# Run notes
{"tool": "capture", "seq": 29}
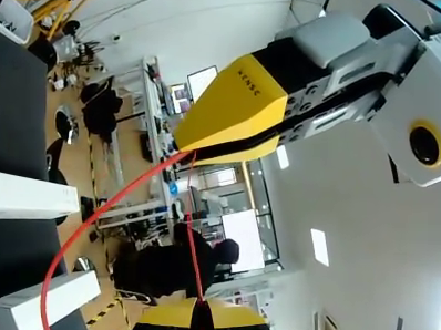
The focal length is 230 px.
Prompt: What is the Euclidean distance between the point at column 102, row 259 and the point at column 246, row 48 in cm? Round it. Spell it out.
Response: three hundred forty-seven centimetres

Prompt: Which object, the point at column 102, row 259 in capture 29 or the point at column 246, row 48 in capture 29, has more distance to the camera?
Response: the point at column 246, row 48 in capture 29

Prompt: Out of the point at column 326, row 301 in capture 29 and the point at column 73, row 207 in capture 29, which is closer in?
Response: the point at column 73, row 207 in capture 29

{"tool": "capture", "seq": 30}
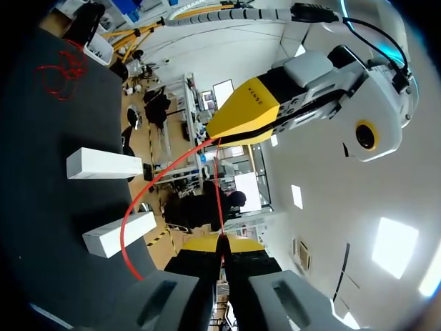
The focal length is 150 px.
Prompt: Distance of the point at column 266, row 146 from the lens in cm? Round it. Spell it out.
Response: five hundred sixty-nine centimetres

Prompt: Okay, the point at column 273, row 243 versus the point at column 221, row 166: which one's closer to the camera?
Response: the point at column 221, row 166

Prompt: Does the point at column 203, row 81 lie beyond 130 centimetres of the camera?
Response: yes

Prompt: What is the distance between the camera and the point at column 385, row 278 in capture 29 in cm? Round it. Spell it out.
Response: one hundred seventy centimetres

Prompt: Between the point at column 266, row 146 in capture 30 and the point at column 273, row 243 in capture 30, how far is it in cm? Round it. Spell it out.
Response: three hundred sixty-three centimetres

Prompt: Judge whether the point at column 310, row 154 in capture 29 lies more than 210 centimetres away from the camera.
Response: yes

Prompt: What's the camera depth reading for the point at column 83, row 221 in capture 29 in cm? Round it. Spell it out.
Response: one hundred seventy centimetres

